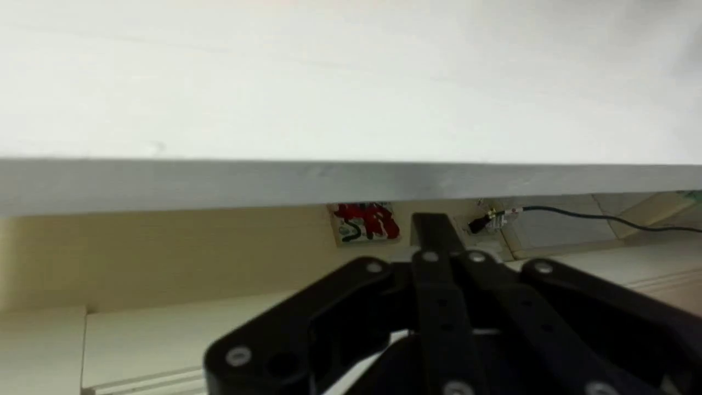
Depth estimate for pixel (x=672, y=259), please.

1.064 m.

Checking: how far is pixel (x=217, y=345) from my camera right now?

0.089 m.

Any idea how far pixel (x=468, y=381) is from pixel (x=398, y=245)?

0.697 m.

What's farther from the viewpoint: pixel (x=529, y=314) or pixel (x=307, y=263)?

Pixel (x=307, y=263).

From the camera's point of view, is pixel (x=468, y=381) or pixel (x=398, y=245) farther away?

Pixel (x=398, y=245).

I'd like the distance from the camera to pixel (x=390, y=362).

0.087 m.

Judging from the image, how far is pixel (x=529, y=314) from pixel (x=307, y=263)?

0.607 m.

